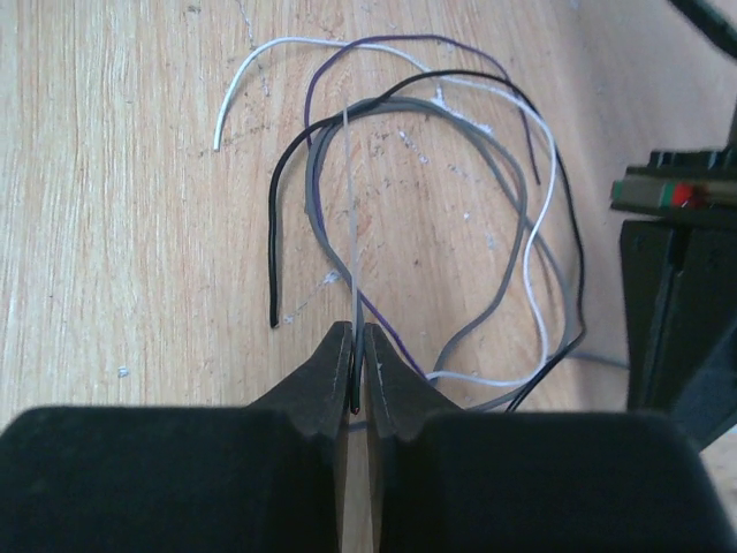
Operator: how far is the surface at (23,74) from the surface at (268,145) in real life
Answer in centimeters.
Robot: 8.5 cm
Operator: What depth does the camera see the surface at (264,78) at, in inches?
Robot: 7.5 in
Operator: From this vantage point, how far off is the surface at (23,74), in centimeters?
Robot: 15.4 cm
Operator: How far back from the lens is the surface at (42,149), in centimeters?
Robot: 15.0 cm
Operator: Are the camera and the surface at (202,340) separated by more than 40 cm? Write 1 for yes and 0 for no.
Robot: 0
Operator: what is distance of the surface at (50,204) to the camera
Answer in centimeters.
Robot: 14.6 cm
